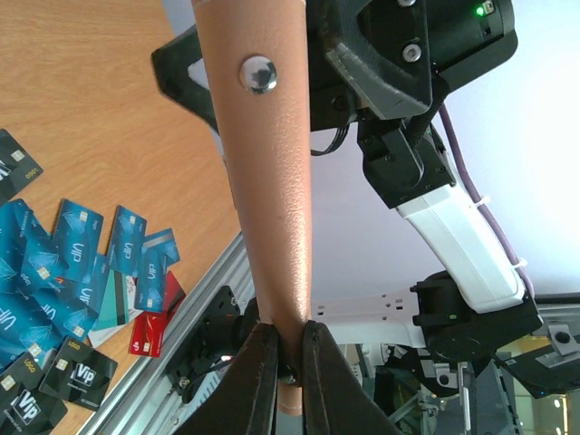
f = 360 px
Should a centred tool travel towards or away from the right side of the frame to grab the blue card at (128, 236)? away from
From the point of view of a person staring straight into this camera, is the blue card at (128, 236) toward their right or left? right
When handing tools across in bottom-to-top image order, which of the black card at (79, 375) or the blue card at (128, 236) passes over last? the blue card
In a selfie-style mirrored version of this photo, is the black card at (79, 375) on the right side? yes
